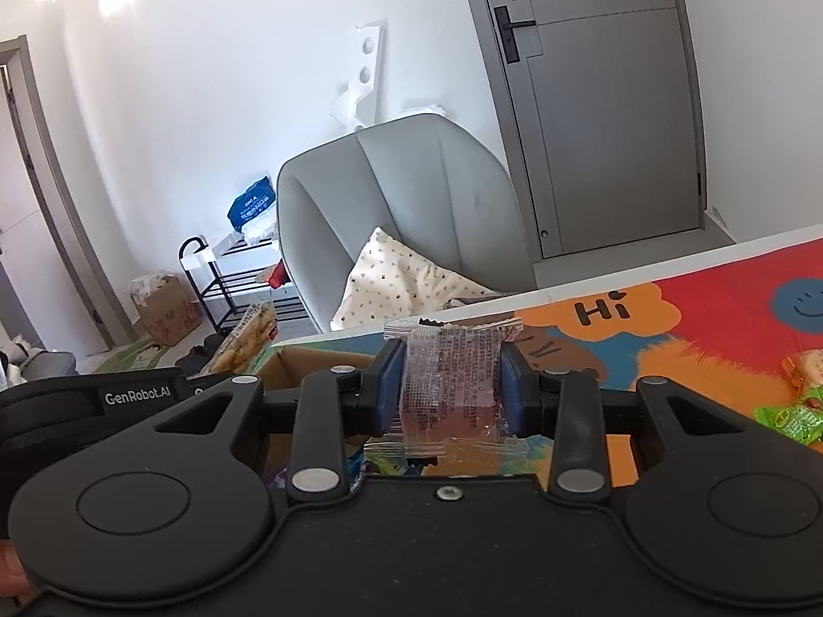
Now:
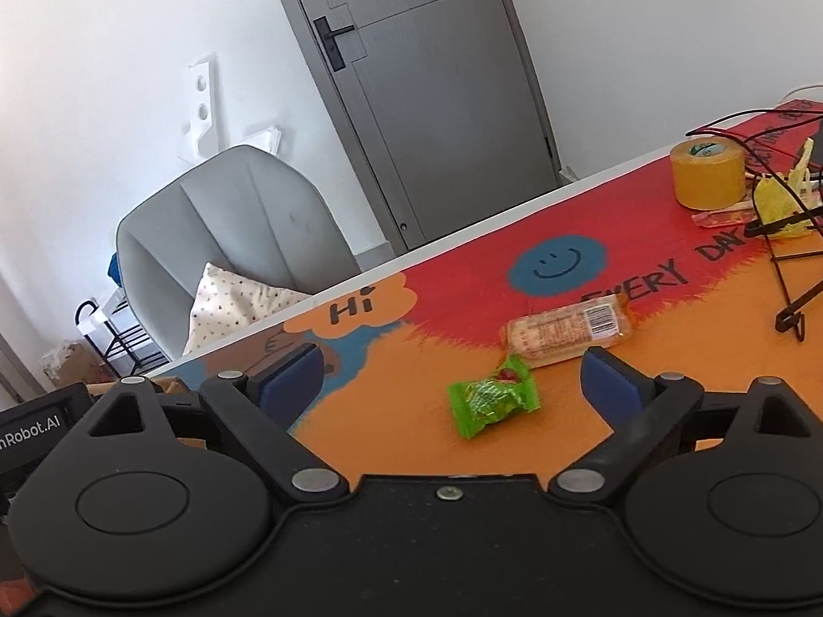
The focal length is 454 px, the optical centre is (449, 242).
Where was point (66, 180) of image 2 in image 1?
[199, 114]
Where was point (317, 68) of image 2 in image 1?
[491, 56]
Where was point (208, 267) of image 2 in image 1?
[377, 231]
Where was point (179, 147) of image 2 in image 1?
[333, 105]
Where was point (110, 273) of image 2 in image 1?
[230, 215]
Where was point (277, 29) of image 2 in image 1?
[454, 9]
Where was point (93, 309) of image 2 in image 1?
[200, 247]
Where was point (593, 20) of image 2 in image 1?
[778, 67]
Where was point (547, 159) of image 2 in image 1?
[696, 196]
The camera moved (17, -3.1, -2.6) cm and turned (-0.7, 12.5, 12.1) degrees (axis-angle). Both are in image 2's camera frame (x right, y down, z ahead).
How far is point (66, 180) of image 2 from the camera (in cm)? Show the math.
Match in image 1: (199, 114)
Lens distortion: too large to triangulate
Depth by eye: about 156.1 cm
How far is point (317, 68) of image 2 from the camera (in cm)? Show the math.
Match in image 1: (491, 56)
Lens distortion: too large to triangulate
Depth by eye: about 165.8 cm
